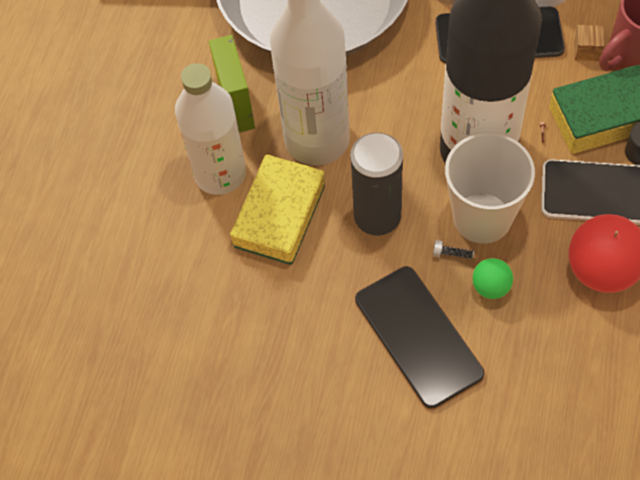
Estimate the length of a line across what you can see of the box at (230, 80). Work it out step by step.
Physical size ≈ 11.0 cm
Endpoints: (219, 38), (245, 130)
Apparent size = √((245 - 219)² + (130 - 38)²) = 96 px
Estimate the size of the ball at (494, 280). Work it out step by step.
Physical size ≈ 4.1 cm
Endpoints: (478, 264), (506, 292)
Apparent size = √((506 - 478)² + (292 - 264)²) = 40 px
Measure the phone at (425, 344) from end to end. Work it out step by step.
Physical size ≈ 15.1 cm
Endpoints: (381, 278), (458, 394)
Apparent size = √((458 - 381)² + (394 - 278)²) = 139 px
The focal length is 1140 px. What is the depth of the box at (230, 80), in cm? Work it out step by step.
Depth = focal length · physical size / apparent size = 1140 · 11.0 / 96 = 130.6 cm
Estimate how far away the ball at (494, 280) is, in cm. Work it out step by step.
Depth = focal length · physical size / apparent size = 1140 · 4.1 / 40 = 116.8 cm
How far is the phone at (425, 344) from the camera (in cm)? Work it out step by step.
Depth = focal length · physical size / apparent size = 1140 · 15.1 / 139 = 123.8 cm
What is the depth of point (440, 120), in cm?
132.2
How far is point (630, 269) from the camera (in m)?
1.155
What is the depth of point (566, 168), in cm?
127.4
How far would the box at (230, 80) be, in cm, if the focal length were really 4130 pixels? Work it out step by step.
Depth = focal length · physical size / apparent size = 4130 · 11.0 / 96 = 473.2 cm
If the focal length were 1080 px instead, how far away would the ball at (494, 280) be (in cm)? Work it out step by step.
Depth = focal length · physical size / apparent size = 1080 · 4.1 / 40 = 110.7 cm
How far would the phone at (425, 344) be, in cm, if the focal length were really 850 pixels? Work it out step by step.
Depth = focal length · physical size / apparent size = 850 · 15.1 / 139 = 92.3 cm
